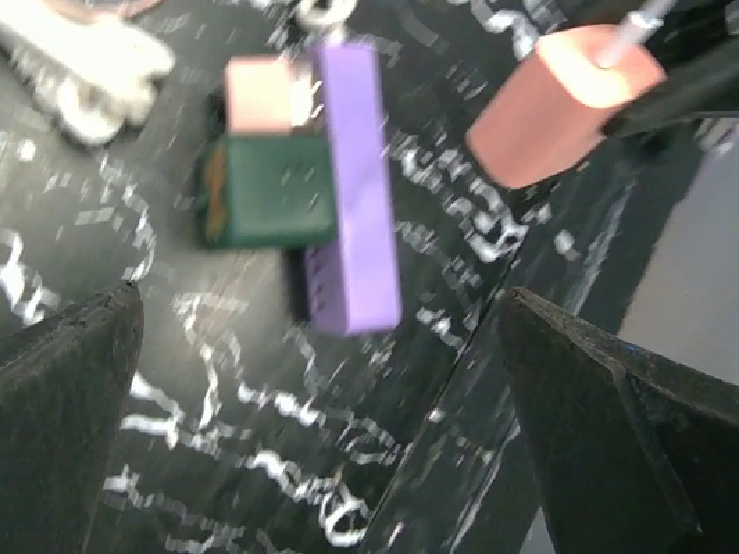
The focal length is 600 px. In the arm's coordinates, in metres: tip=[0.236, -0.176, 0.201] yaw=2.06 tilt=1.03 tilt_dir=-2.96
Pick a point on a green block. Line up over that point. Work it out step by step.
Green block: at (271, 186)
Spot straight below the gripper: (160, 284)
Gap right in the image ≈ 0.040 m
Gap up in the image ≈ 0.048 m
Image right, in the arm's axes = (cos(yaw), sin(yaw)) = (cos(2.06), sin(2.06)) = (-0.470, 0.883)
Image up, in the arm's axes = (-sin(yaw), cos(yaw)) = (-0.883, -0.470)
Move = gap right × image right + gap up × image up = 0.040 × (-0.470, 0.883) + 0.048 × (-0.883, -0.470) = (-0.061, 0.013) m
Goal = tip + move = (0.236, -0.176) + (-0.061, 0.013) = (0.175, -0.163) m
Length of the move = √((-0.061)² + 0.013²) = 0.062 m
Lined up already (within 0.02 m)? 0.062 ≥ 0.02, so no
